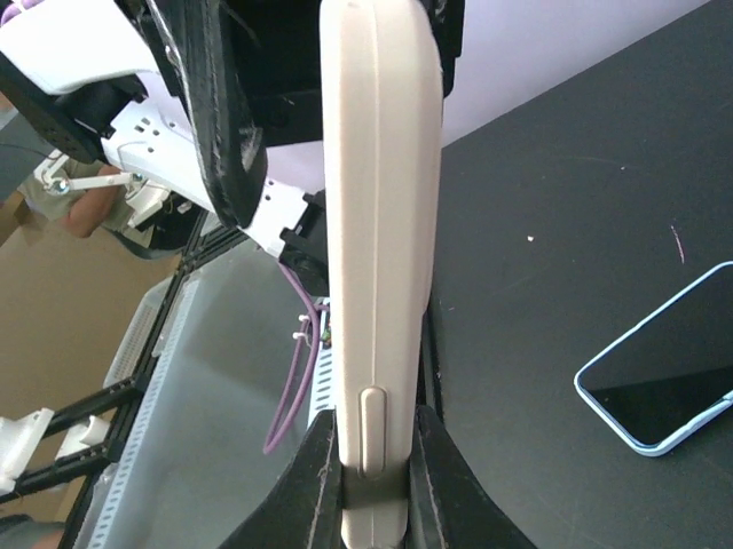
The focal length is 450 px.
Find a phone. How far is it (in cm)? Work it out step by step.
Location: (660, 382)
Endpoints: (647, 317), (720, 412)
Size in pixels = √((720 - 647)² + (412 - 317)²) = 120 px
Real size ≈ 7.9 cm
Distance = focal length · real size / size in pixels = 450 · 7.9 / 120 = 29.6 cm
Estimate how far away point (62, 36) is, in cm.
31.5
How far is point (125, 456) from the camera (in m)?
0.678
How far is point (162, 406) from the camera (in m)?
0.702
